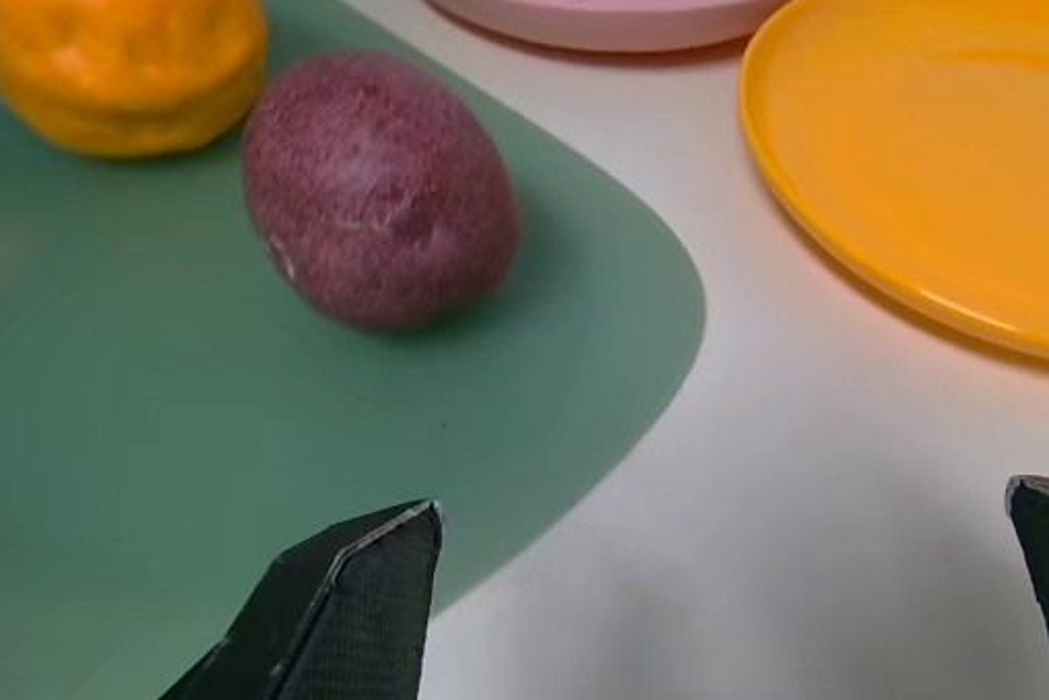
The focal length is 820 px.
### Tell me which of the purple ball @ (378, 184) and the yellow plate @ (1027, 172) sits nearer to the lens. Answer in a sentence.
Pretty sure it's the purple ball.

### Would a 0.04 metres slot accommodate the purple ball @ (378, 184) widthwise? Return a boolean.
false

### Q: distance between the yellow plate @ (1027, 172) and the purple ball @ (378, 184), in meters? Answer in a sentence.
I get 0.204 metres.

